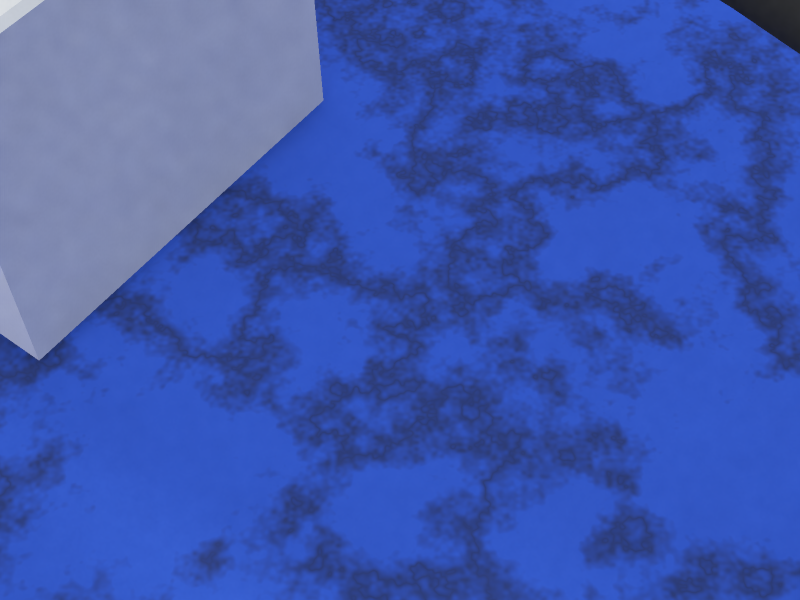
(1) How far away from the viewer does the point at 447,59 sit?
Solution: 437 mm
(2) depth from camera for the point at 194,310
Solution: 379 mm
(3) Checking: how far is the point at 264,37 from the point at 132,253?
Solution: 70 mm
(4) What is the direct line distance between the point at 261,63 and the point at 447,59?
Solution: 76 mm
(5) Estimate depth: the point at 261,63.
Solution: 386 mm
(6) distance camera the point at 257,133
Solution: 402 mm
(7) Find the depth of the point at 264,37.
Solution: 381 mm
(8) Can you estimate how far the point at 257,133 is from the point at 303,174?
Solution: 19 mm
